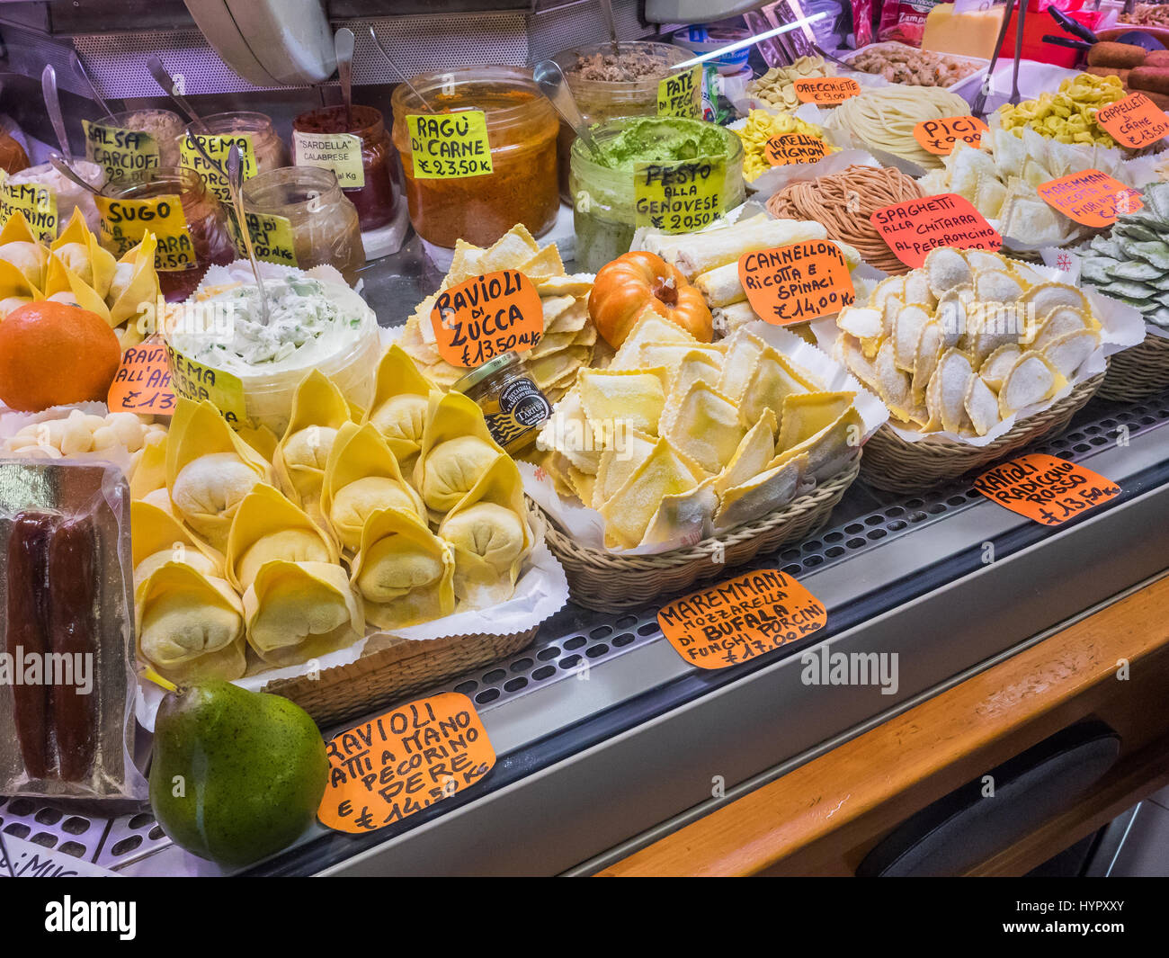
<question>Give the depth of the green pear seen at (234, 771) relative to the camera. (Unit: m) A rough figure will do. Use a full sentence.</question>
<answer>The camera is separated from the green pear seen at (234, 771) by 0.56 meters.</answer>
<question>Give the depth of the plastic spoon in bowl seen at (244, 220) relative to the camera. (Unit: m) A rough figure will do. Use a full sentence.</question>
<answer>The camera is separated from the plastic spoon in bowl seen at (244, 220) by 0.75 meters.</answer>
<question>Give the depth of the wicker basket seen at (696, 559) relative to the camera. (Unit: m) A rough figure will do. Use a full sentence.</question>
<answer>The camera is separated from the wicker basket seen at (696, 559) by 0.70 meters.</answer>
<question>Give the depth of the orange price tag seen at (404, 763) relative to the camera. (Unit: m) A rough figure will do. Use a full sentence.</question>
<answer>The camera is separated from the orange price tag seen at (404, 763) by 0.64 meters.</answer>
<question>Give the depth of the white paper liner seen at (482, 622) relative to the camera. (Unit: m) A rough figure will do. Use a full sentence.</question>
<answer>The camera is separated from the white paper liner seen at (482, 622) by 0.66 meters.</answer>
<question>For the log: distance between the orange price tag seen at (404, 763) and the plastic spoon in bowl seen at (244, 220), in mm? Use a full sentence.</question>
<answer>distance from the orange price tag seen at (404, 763) to the plastic spoon in bowl seen at (244, 220) is roughly 356 millimeters</answer>
